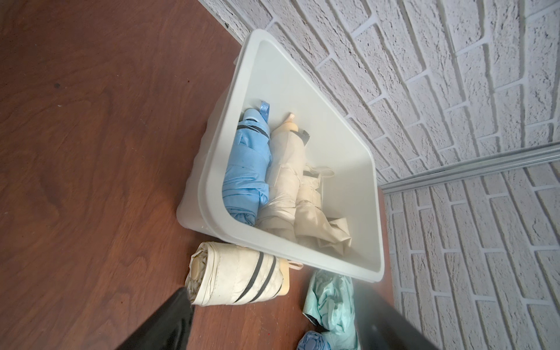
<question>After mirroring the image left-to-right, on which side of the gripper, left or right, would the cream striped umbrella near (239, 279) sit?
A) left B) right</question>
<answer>B</answer>
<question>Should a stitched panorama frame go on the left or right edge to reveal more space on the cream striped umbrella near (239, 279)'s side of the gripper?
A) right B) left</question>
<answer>B</answer>
